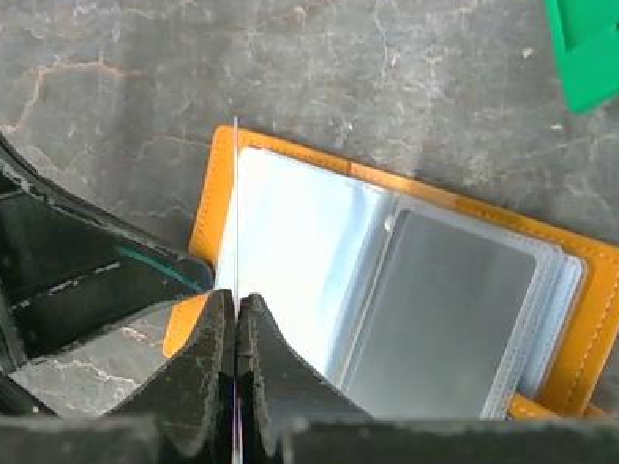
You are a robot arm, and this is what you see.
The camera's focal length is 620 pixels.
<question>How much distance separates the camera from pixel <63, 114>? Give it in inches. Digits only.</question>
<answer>12.4</answer>
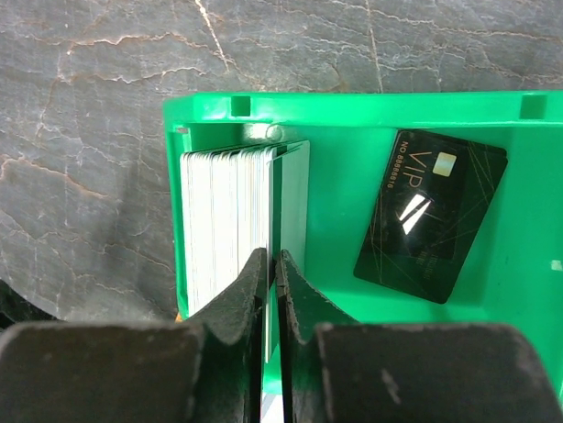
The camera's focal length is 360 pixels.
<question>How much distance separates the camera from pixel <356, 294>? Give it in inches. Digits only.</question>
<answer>8.3</answer>
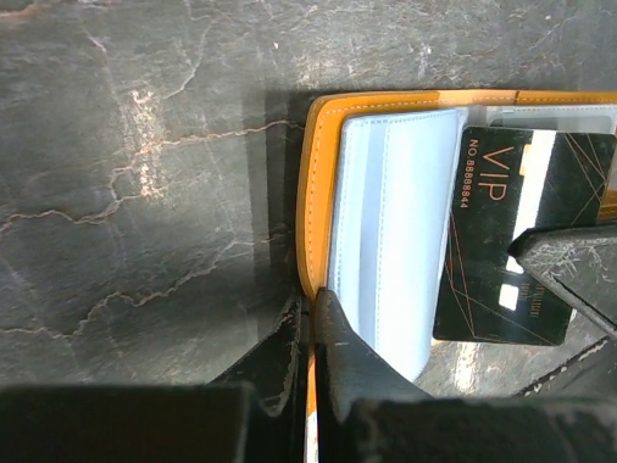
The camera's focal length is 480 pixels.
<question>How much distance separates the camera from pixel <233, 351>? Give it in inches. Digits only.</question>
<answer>5.6</answer>
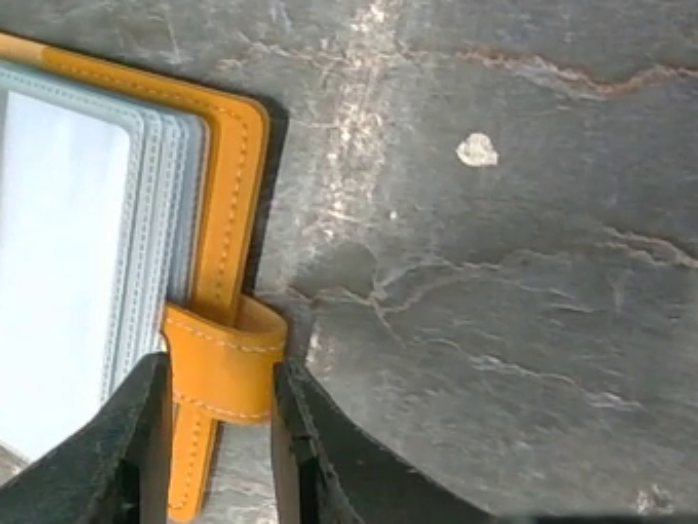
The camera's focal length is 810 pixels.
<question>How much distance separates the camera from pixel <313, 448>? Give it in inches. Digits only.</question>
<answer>3.9</answer>
